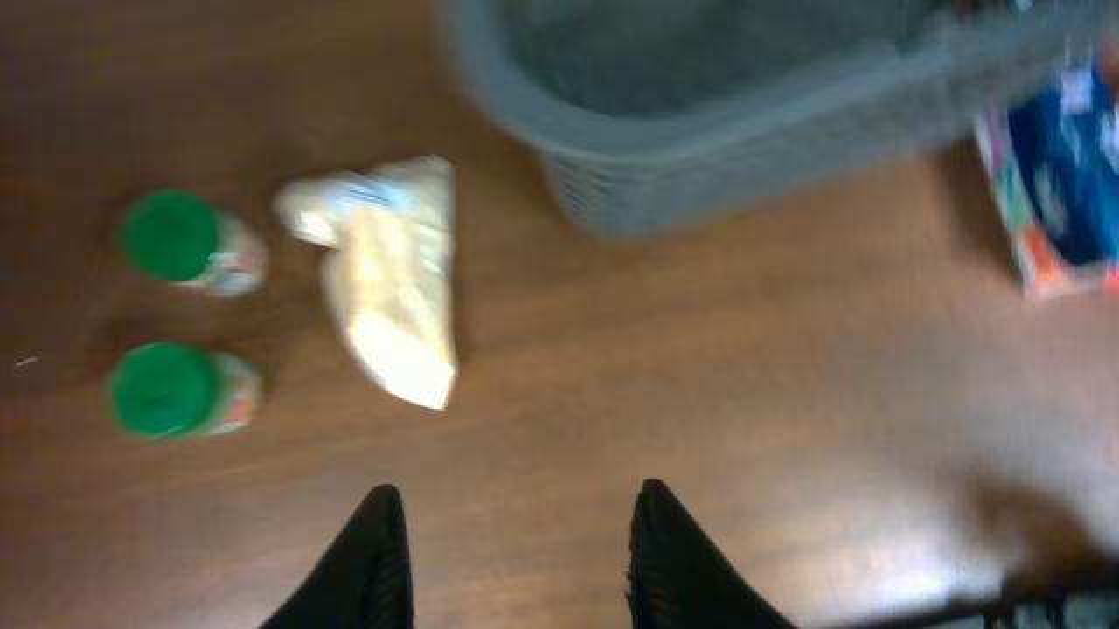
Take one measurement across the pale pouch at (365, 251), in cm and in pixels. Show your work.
Actual size ≈ 15.7 cm
Opposite edges: (364, 174), (367, 374)
Apparent size = √((367 - 364)² + (374 - 174)²) = 200 px
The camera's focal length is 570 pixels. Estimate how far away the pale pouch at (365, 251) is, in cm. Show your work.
Distance = focal length · actual size / apparent size = 570 · 15.7 / 200 = 44.7 cm
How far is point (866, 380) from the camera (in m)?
0.46
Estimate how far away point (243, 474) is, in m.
0.46
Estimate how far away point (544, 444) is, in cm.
45.8
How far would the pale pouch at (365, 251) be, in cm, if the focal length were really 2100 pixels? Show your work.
Distance = focal length · actual size / apparent size = 2100 · 15.7 / 200 = 164.8 cm
